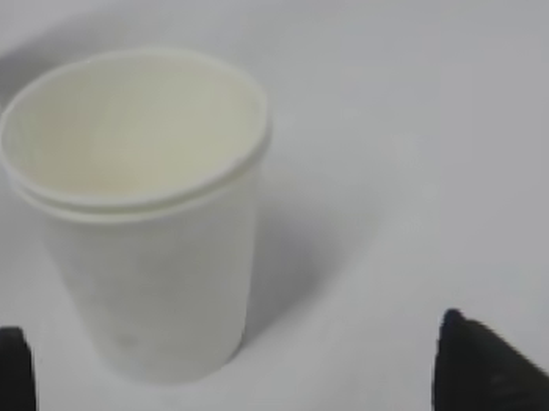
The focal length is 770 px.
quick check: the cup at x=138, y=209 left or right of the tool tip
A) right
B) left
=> B
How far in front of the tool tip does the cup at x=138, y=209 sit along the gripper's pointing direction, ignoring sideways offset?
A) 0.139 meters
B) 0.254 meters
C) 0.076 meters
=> C
